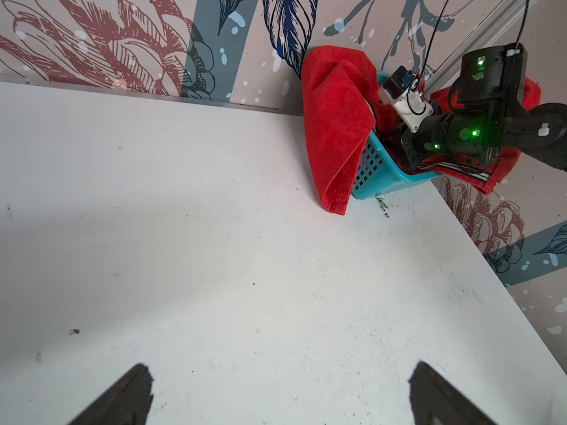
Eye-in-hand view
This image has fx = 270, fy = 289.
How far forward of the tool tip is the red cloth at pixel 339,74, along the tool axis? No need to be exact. 16 inches
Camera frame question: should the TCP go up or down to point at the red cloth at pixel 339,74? Up
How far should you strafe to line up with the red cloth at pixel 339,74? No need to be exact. Right by 4 inches
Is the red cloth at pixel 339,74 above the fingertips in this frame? Yes
